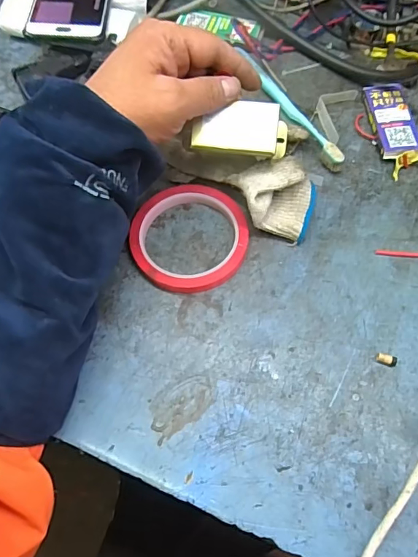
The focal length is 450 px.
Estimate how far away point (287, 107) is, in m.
0.431
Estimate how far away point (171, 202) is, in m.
0.376
